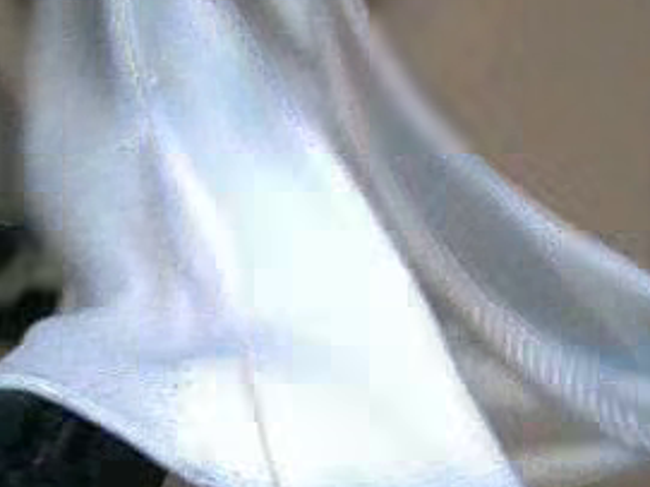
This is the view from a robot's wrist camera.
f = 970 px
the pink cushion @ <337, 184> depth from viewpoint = Can't see any pink cushion.
the spot at pixel <173, 265> distance from viewpoint = 92 mm.
the spot at pixel <394, 382> camera distance = 78 mm.
measured depth of the cloth @ <322, 413> = 77 mm.
